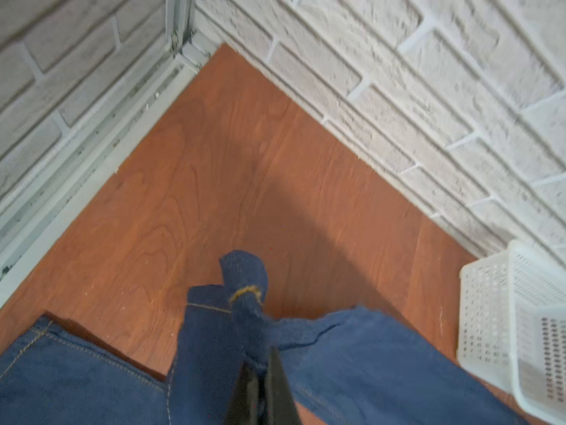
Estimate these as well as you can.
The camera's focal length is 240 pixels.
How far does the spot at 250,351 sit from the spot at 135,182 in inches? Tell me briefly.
Looks like 11.7 inches.
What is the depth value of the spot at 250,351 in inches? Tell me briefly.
It's about 3.4 inches away.
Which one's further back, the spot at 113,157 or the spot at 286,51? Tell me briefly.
The spot at 286,51 is further away.
